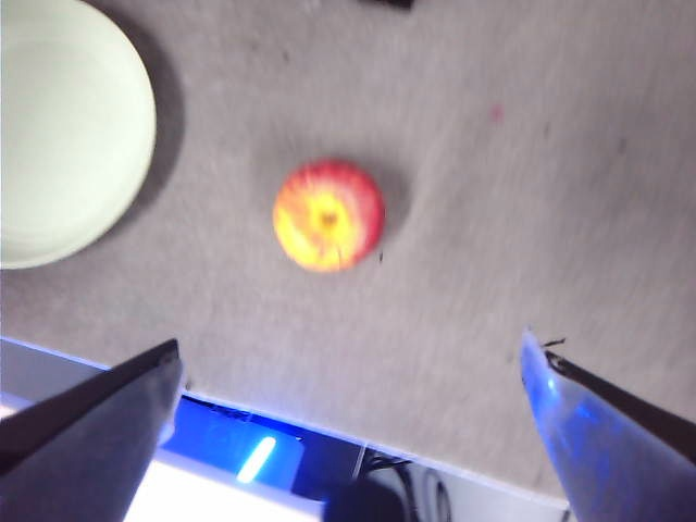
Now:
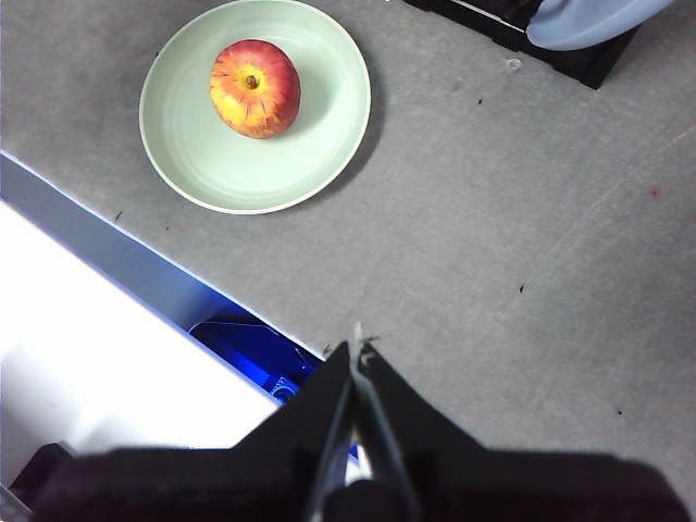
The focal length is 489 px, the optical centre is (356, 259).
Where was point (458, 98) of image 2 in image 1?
[260, 58]
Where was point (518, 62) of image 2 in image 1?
[315, 0]
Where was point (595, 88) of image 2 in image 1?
[408, 8]
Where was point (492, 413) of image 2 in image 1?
[381, 401]
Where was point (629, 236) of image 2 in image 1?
[479, 169]
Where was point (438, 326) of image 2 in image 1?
[303, 325]
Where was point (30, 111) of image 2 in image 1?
out of view
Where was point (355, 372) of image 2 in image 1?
on the gripper
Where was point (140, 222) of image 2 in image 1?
out of view
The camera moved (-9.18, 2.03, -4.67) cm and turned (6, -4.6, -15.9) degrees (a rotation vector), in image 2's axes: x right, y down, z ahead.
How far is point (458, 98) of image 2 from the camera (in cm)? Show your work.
Same point in image 1: (260, 58)
Lens distortion: small
Without the rotation = (260, 58) rotated by (-6, 4.6, 15.9) degrees = (352, 104)
Parallax in x = 352 - 458 = -106 px
Pixels from centre = 352 - 356 = -4 px
Depth = (focal length * move right - pixels from centre * move ahead) / parallax = (489 * (-9.18) - (-4) * (-4.67)) / (-106) = (-4489.02 - 18.68) / (-106) = -4507.7 / (-106) = 42.5 cm
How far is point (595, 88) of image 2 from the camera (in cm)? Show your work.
Same point in image 1: (408, 8)
Lens distortion: small
Without the rotation = (408, 8) rotated by (-6, 4.6, 15.9) degrees = (503, 93)
Parallax in x = 503 - 595 = -92 px
Pixels from centre = 503 - 356 = 147 px
Depth = (focal length * move right - pixels from centre * move ahead) / parallax = (489 * (-9.18) - 147 * (-4.67)) / (-92) = (-4489.02 - (-686.49)) / (-92) = -3802.53 / (-92) = 41.3 cm
